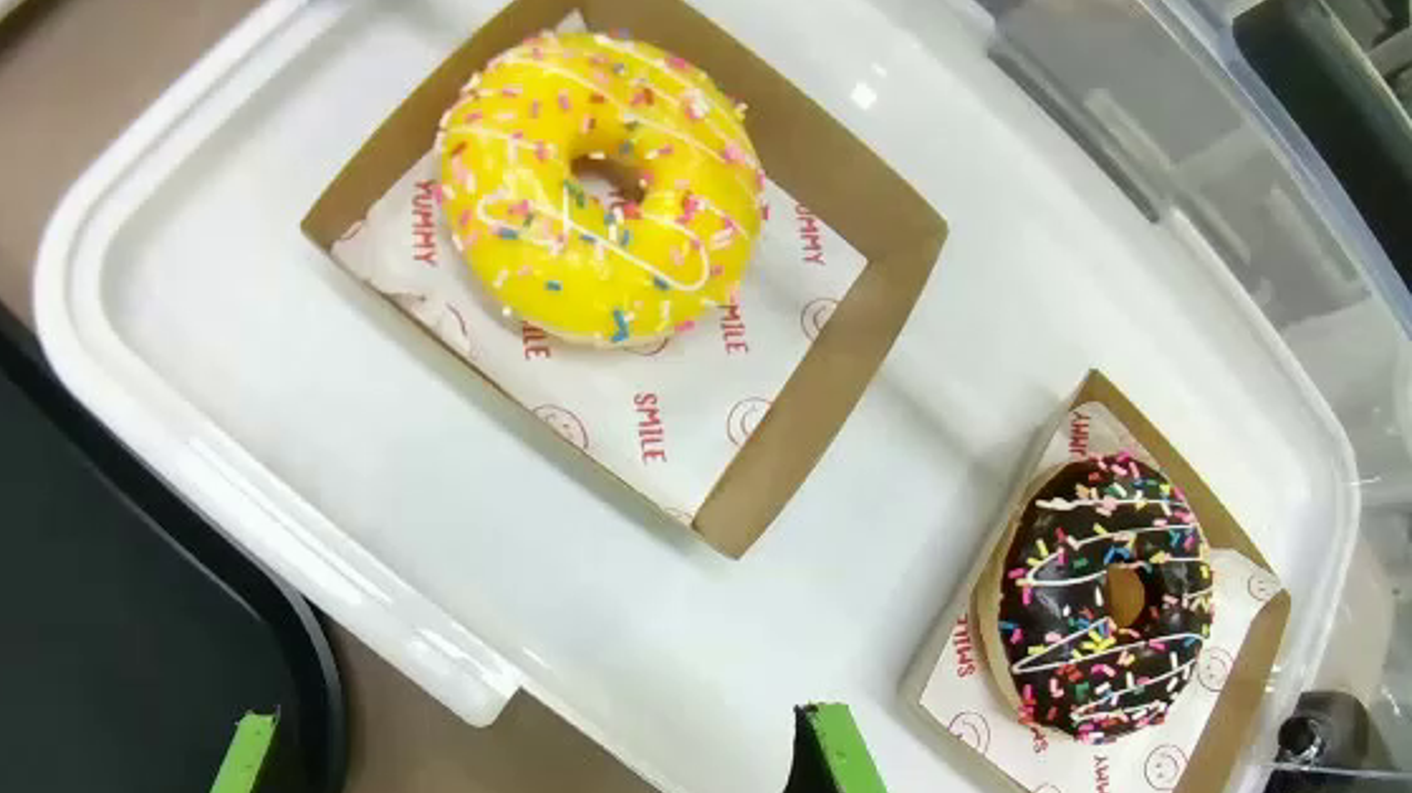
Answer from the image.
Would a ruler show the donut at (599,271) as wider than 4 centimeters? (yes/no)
Yes
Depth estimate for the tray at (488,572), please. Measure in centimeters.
Somewhere near 24.3 centimeters.
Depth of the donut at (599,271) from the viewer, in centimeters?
Somewhere near 23.0 centimeters.
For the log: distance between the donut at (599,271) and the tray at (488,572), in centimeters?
I get 8.5 centimeters.
